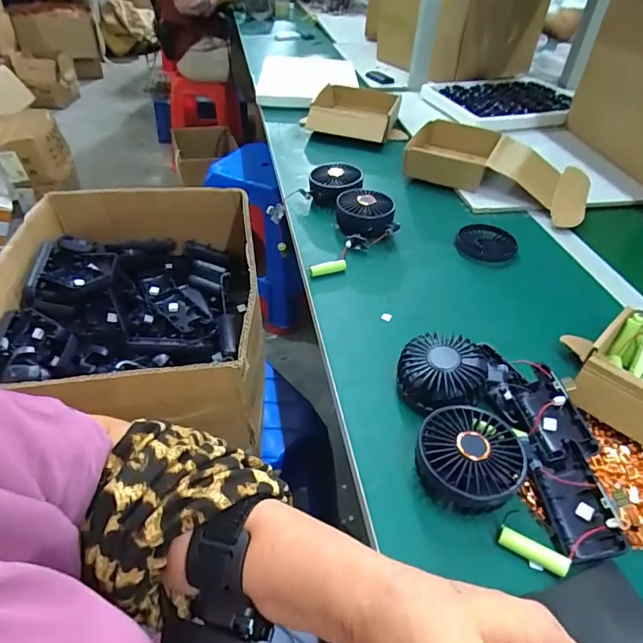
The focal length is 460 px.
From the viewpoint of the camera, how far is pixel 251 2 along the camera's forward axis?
6.099ft

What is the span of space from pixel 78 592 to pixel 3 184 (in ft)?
6.080

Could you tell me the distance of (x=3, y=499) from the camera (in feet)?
0.667

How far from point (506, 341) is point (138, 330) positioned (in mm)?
441

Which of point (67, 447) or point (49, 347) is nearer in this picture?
point (67, 447)

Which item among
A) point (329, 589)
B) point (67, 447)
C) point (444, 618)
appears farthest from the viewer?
point (67, 447)

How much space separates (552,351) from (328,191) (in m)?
0.410

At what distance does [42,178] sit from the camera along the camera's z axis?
1.756 meters

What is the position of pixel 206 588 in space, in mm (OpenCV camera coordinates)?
(-65, 150, 256)

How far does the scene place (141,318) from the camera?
0.580 meters

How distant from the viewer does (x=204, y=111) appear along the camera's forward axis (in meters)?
2.193

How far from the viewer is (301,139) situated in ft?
3.084

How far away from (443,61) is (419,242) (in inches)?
29.20

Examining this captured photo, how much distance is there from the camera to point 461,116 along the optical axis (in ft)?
3.377

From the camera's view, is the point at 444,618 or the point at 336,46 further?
the point at 336,46

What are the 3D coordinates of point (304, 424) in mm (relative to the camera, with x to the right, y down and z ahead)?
(-27, 160, 709)

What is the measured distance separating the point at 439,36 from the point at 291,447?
3.327 feet

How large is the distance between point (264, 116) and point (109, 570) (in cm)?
96.6

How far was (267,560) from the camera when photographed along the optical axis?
23.5 cm

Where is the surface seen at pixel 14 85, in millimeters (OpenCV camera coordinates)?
(-1361, -1049, 2019)

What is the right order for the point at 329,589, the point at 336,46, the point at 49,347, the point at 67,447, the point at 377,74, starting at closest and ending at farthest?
the point at 329,589 → the point at 67,447 → the point at 49,347 → the point at 377,74 → the point at 336,46

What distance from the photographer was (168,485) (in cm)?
25.8

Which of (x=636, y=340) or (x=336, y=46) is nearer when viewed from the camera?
(x=636, y=340)
